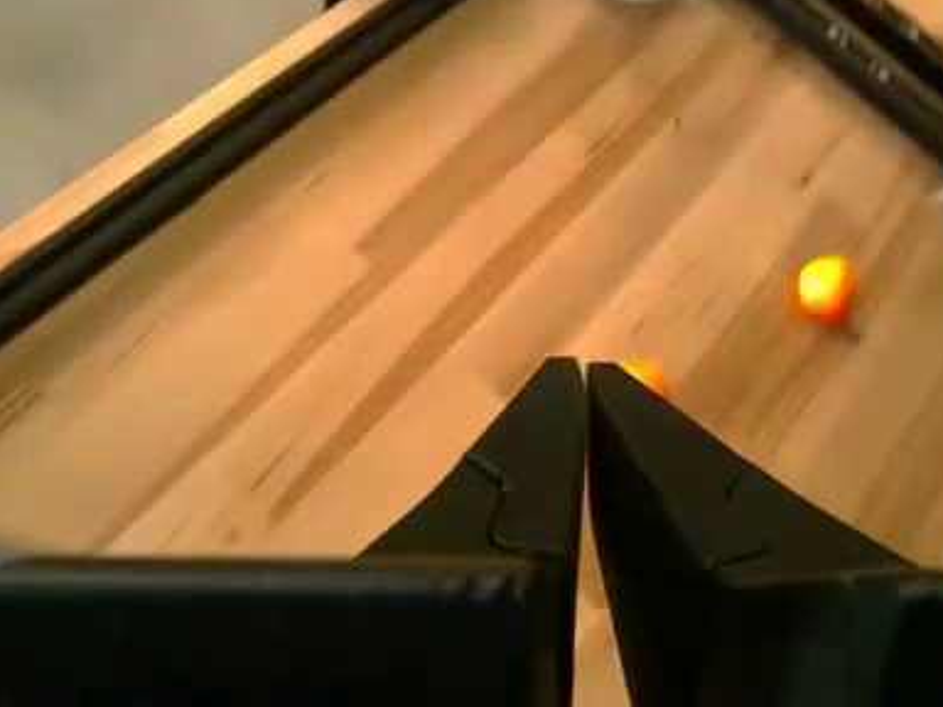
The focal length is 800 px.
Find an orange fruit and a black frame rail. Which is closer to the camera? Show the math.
Orange fruit: at (828, 285), depth ≈ 44.2 cm
Black frame rail: at (89, 266), depth ≈ 35.8 cm
Depths: 35.8 < 44.2
Closer to the camera: black frame rail
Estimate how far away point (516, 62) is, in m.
0.476
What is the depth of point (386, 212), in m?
0.415
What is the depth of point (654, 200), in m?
0.462
